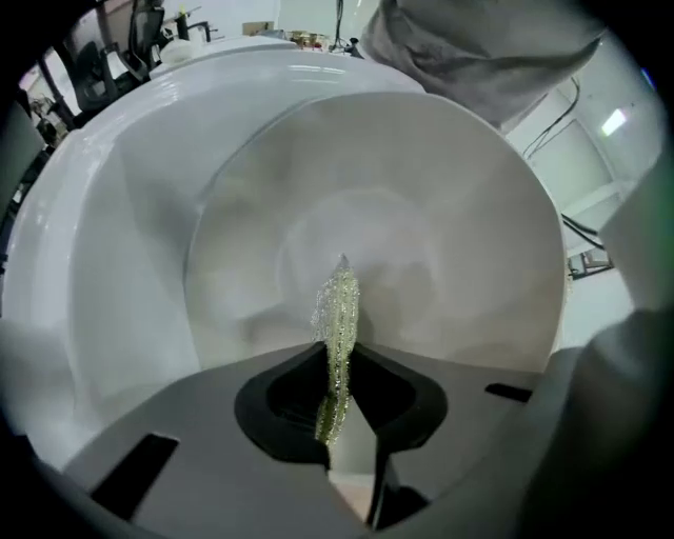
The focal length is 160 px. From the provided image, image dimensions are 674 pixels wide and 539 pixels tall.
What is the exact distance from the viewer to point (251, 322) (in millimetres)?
166

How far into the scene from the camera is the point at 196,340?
12.0 cm

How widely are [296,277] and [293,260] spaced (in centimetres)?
2.2

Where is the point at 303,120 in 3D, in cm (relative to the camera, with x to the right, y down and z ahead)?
(-3.7, -16.6, 14.0)

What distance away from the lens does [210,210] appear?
160mm

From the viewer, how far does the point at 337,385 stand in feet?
0.281

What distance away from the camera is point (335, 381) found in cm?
8.6

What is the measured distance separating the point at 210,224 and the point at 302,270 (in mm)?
131

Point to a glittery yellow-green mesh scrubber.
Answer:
[338,315]

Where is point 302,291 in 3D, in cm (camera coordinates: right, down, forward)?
(-4.4, 3.1, 20.1)

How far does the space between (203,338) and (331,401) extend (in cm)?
14.0

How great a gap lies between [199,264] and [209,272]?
0.014m

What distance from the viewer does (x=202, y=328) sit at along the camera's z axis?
13.1 cm

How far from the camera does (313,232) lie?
202 millimetres

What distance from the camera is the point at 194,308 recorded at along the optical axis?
0.132 metres
